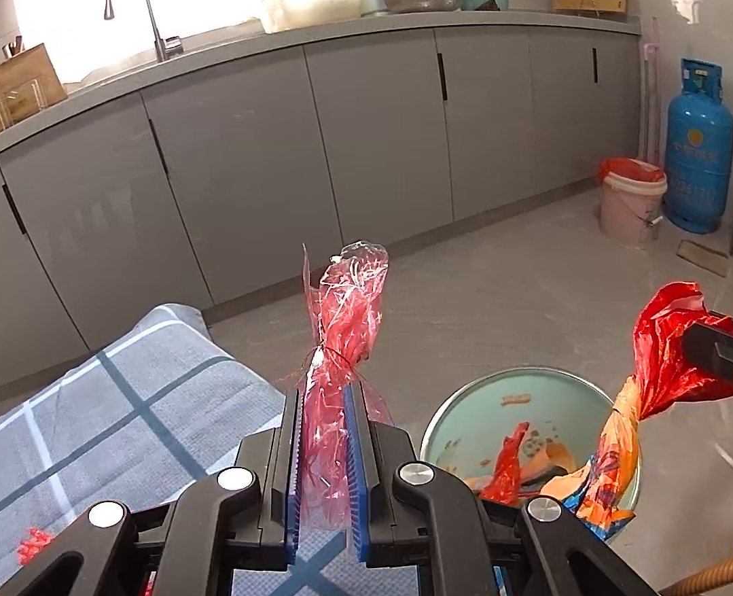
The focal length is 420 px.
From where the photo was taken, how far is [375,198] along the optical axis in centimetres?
123.8

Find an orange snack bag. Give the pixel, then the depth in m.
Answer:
[656,384], 0.143 m

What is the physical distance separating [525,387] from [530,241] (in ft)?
3.558

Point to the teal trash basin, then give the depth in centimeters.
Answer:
(520, 391), 43.9 centimeters

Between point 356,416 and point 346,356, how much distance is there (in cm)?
4.4

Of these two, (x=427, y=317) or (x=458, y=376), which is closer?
(x=458, y=376)

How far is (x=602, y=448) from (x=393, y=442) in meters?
0.100

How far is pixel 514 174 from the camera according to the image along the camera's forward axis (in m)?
1.428

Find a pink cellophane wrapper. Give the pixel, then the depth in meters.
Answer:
[344,336], 0.148 meters

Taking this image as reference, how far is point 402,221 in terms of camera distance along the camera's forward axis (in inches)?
51.97

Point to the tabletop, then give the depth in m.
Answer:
(106,425), 0.302 m

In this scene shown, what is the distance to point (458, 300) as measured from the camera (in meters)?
1.194

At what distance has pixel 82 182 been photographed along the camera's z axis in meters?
0.845

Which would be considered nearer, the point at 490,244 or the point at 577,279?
the point at 577,279

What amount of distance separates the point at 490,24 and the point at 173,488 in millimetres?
1411

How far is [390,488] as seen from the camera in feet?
0.248

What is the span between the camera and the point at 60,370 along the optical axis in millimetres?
1043

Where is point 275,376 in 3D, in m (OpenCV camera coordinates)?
(-0.230, 0.202, 1.040)

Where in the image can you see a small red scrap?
(34, 544)

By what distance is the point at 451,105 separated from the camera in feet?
3.878

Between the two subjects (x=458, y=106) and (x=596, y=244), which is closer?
(x=458, y=106)

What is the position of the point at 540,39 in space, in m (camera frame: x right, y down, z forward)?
(0.642, -0.895, 1.186)
